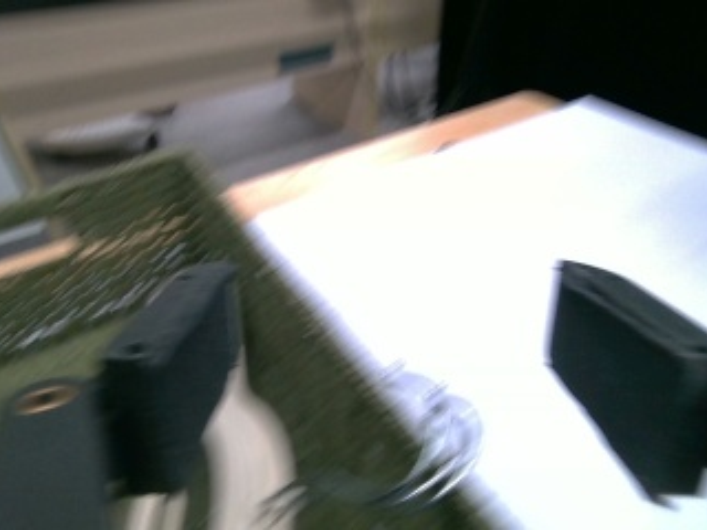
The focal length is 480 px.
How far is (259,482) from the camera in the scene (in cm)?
18.8

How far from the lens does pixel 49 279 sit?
32.1 cm

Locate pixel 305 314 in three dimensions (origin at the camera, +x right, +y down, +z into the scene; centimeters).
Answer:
(-2.2, 2.3, 22.4)

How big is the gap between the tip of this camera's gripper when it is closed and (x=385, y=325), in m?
0.261

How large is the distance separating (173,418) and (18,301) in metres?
0.316

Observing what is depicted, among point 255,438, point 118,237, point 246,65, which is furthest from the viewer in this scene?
point 246,65

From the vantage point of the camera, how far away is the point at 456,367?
34.3cm

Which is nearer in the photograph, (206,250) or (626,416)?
(626,416)

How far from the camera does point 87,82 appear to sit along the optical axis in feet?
4.095

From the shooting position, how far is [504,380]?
335 millimetres

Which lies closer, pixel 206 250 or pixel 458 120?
pixel 206 250

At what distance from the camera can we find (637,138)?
24.95 inches

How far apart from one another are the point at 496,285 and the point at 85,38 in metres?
1.269

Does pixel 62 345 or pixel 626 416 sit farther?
pixel 62 345

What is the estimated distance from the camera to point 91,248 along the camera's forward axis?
0.327 m

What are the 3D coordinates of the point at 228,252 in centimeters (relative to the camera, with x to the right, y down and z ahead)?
(-8.1, -0.8, 30.8)

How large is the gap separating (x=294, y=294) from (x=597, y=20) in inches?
49.98

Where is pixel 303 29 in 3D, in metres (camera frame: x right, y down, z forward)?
(-0.160, -0.754, 1.527)

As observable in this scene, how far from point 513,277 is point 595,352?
0.347 meters

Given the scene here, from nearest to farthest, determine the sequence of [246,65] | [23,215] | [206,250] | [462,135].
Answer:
[23,215] < [206,250] < [462,135] < [246,65]

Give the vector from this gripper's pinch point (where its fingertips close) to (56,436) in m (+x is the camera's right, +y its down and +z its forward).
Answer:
(-0.044, 0.014, -0.056)

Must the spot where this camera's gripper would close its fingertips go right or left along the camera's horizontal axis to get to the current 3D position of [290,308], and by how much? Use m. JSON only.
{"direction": "left", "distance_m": 0.038}

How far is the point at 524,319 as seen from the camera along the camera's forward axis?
38.1 cm

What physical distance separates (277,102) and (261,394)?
2.099m

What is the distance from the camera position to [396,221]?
477 millimetres

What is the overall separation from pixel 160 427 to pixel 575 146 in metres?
0.646

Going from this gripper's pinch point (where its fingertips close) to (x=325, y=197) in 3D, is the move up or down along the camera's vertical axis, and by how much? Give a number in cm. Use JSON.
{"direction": "up", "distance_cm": 7.9}
